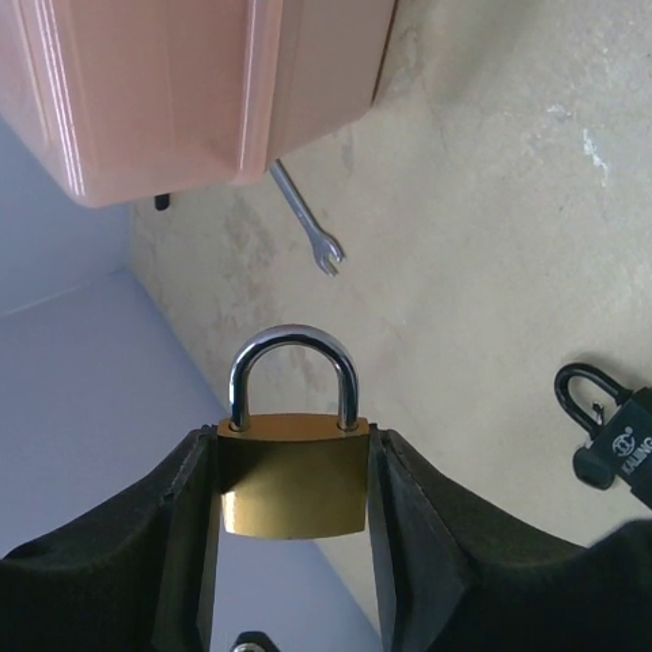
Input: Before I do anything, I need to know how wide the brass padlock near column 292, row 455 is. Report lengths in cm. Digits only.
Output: 4
